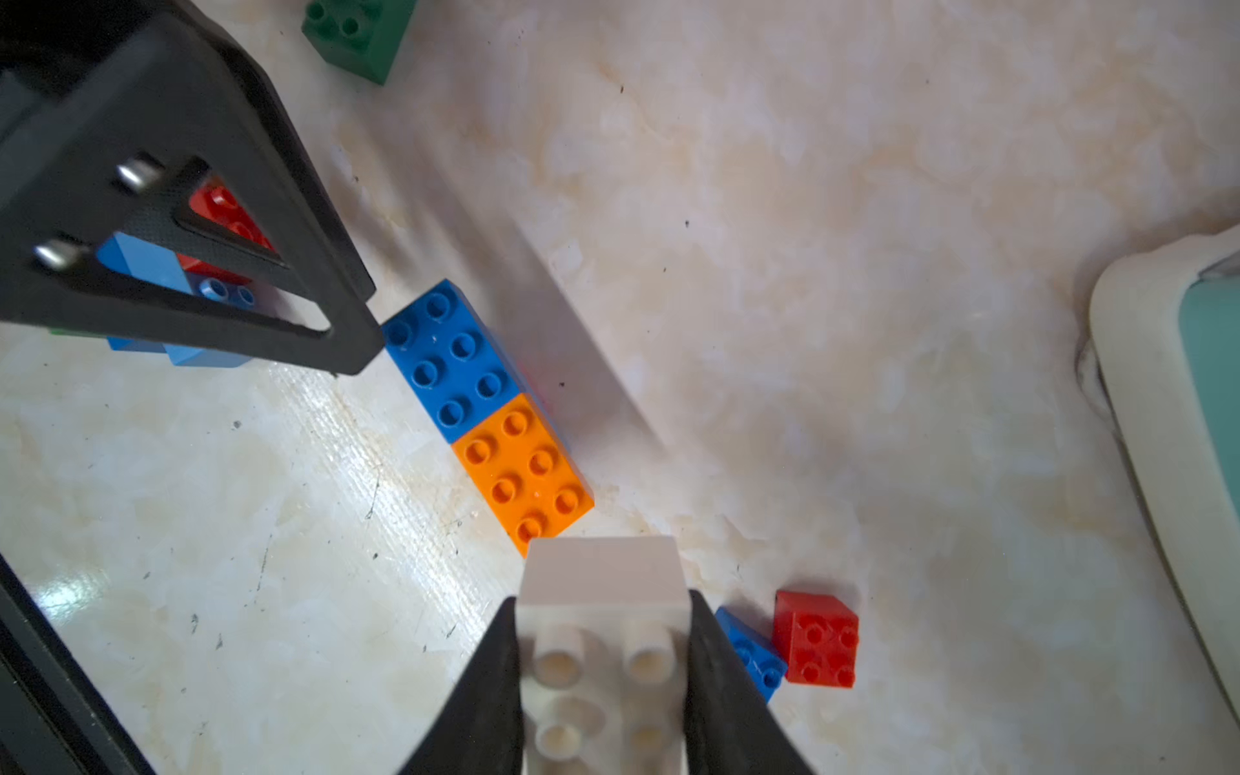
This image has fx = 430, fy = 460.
Prompt: With only leftward moves allowed in the camera's view, which of the white studded plastic brick at pixel column 604, row 593 or the green brick at pixel column 355, row 30 should be moved to close the gap between them?
[1] the green brick [2] the white studded plastic brick
Response: 2

Prompt: Turn this photo 90° to the right: does the white studded plastic brick at pixel column 604, row 593 end up above or below the green brick at pixel column 355, row 30?
[1] above [2] below
Response: 2

Prompt: Towing the white studded plastic brick at pixel column 604, row 593 and the green brick at pixel column 355, row 30 away from the lens together, is the white studded plastic brick at pixel column 604, row 593 the trailing one?
[1] yes [2] no
Response: 1

Prompt: Of the white studded plastic brick at pixel column 604, row 593 and the blue square brick at pixel column 441, row 345, is the blue square brick at pixel column 441, row 345 the one that isn't nearer the camera?
[1] no [2] yes
Response: 2

